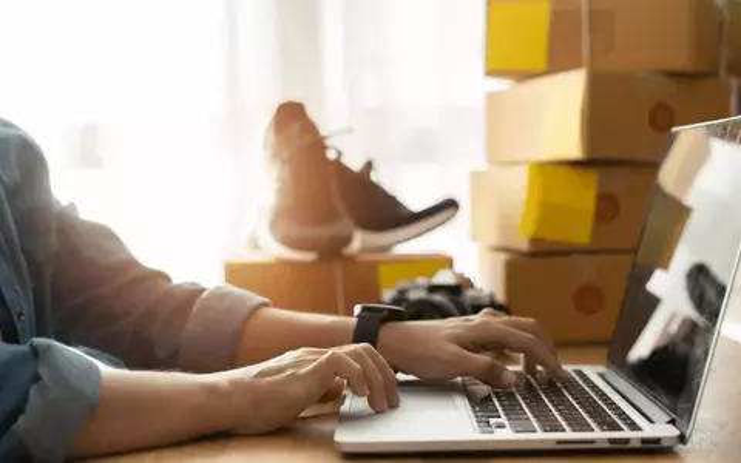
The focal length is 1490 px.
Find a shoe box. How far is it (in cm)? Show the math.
Location: (598, 116)
Edges: (487, 128), (730, 101)
Size in the image = √((730 − 487)² + (128 − 101)²) = 244 px
Actual size ≈ 31.4 cm
Distance = focal length × actual size ÷ size in the image = 1490 × 31.4 ÷ 244 = 191.7 cm
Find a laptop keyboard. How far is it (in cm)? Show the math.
Location: (547, 406)
Edges: (470, 402), (639, 426)
Size in the image = √((639 − 470)² + (426 − 402)²) = 171 px
Actual size ≈ 16.8 cm
Distance = focal length × actual size ÷ size in the image = 1490 × 16.8 ÷ 171 = 146.4 cm
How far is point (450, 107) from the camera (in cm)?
232.8
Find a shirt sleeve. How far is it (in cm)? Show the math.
Location: (141, 304)
Edges: (56, 266), (236, 349)
Size in the image = √((236 − 56)² + (349 − 266)²) = 198 px
Actual size ≈ 22.8 cm
Distance = focal length × actual size ÷ size in the image = 1490 × 22.8 ÷ 198 = 171.6 cm
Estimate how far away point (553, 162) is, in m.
1.936
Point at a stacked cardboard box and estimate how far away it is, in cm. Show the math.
Location: (329, 278)
Edges: (229, 283), (451, 267)
Size in the image = √((451 − 229)² + (283 − 267)²) = 223 px
Actual size ≈ 30.0 cm
Distance = focal length × actual size ÷ size in the image = 1490 × 30.0 ÷ 223 = 200.4 cm
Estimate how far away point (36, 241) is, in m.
1.658
